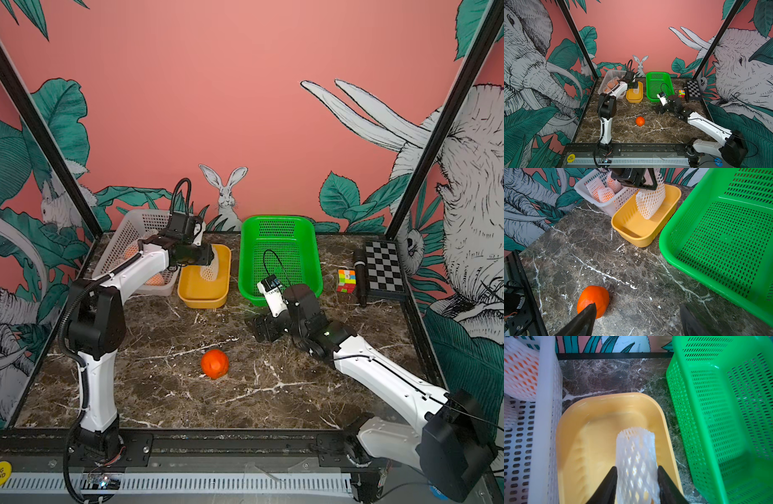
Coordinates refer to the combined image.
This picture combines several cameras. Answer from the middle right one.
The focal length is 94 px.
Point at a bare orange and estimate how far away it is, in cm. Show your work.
Pixel: (594, 299)
Edge pixels: (579, 297), (608, 305)
Size in pixels = √((608 − 579)² + (305 − 297)²) = 30 px
Physical size ≈ 7.0 cm
Distance from the camera = focal length × physical size / size in pixels = 94 × 7.0 / 30 = 21.9 cm
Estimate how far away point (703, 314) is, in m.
0.217
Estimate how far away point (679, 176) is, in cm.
44.5
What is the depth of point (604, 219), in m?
0.439
